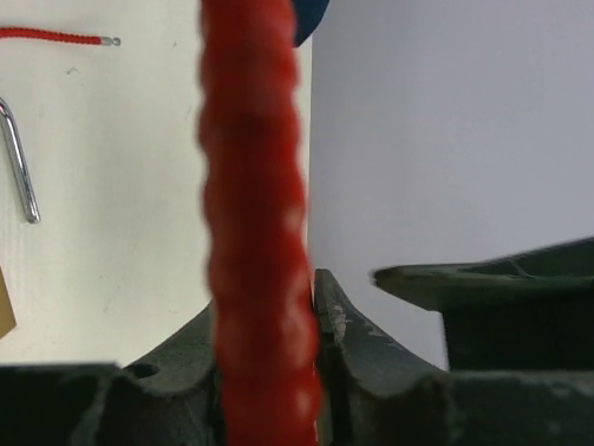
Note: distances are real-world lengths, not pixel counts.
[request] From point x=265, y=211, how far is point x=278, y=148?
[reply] 10 mm
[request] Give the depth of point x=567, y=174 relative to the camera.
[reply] 690 mm
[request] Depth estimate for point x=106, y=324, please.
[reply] 325 mm
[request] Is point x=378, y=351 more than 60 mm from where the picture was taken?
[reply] Yes
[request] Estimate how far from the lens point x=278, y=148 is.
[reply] 70 mm
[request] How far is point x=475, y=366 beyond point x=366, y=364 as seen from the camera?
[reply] 142 mm
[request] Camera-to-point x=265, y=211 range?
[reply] 68 mm
